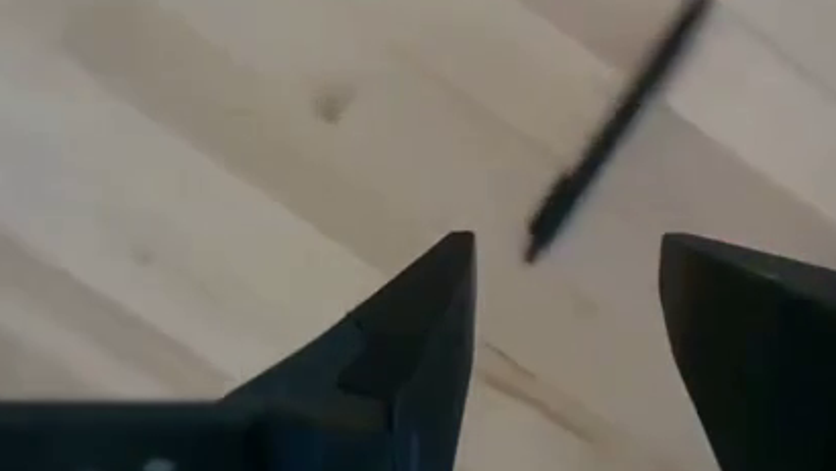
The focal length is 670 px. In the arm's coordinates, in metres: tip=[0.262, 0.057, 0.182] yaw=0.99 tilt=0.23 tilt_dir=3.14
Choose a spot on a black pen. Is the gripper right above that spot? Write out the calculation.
Black pen: at (620, 125)
Spot straight below the gripper: (598, 112)
Error right in the picture ≈ 0.010 m
Error up in the picture ≈ -0.006 m
Picture right, in the arm's axes = (cos(yaw), sin(yaw)) = (cos(0.99), sin(0.99)) = (0.549, 0.836)
Picture up, in the arm's axes = (-sin(yaw), cos(yaw)) = (-0.836, 0.549)
Move = error right * picture right + error up * picture up = 0.010 * (0.549, 0.836) + (-0.006) * (-0.836, 0.549) = (0.011, 0.005) m
Goal = tip + move = (0.262, 0.057) + (0.011, 0.005) = (0.273, 0.062) m
Length of the move = sqrt(0.011^2 + 0.005^2) = 0.012 m
Lined up (within 0.02 m)? 0.012 < 0.02, so yes
